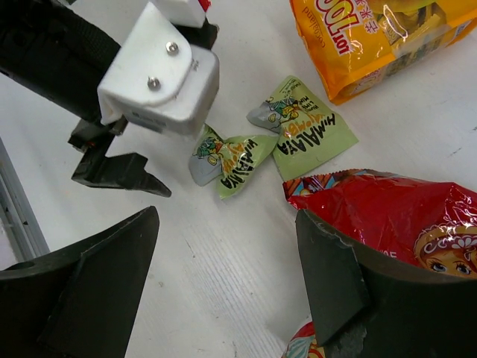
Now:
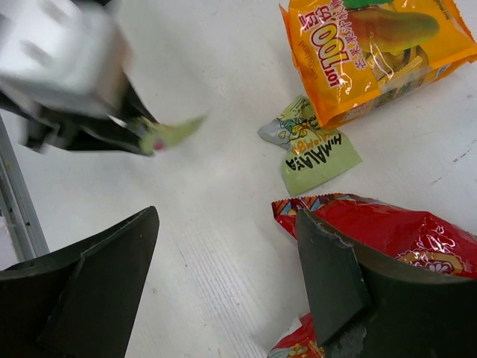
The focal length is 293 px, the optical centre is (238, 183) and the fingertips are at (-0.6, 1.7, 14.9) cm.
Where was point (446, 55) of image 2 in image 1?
[466, 11]
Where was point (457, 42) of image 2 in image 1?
out of view
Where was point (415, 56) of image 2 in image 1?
[431, 14]
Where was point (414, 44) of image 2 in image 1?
[429, 1]
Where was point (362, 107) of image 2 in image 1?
[374, 75]
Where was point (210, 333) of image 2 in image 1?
[223, 325]
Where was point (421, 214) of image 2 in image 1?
[446, 185]
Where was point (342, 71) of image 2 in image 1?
[351, 37]
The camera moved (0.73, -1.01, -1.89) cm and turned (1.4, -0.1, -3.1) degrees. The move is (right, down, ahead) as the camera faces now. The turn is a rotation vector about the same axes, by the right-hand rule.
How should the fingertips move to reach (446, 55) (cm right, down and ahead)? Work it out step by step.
Same point in image 1: (466, 11)
Lens distortion: small
Corrected for the turn = (466, 11) rotated by (-1.4, 0.1, 3.1) degrees = (472, 33)
Parallax in x = 472 - 446 = 26 px
Pixels from centre = 472 - 238 = 234 px
Depth = (focal length · move right - pixels from centre · move ahead) / parallax = (293 · 0.73 - 234 · (-1.89)) / 26 = (213.89 - (-442.26)) / 26 = 656.15 / 26 = 25.2 cm
Right of the camera ≈ 18.2 cm
Down from the camera ≈ -11.2 cm
Offset = (right, down, depth) - fingertips = (18.2, -11.2, 25.2) - (-0.6, 1.7, 14.9) = (18.8, -12.9, 10.3) cm
Would closing now pinch that exact spot? no
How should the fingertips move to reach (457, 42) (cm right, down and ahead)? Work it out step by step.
Same point in image 1: out of view, so can't triangulate
Depth by eye ≈ 25.8 cm
Right of the camera ≈ 19.5 cm
Down from the camera ≈ -12.6 cm
Offset = (right, down, depth) - fingertips = (19.5, -12.6, 25.8) - (-0.6, 1.7, 14.9) = (20.1, -14.3, 10.9) cm
Would closing now pinch that exact spot? no
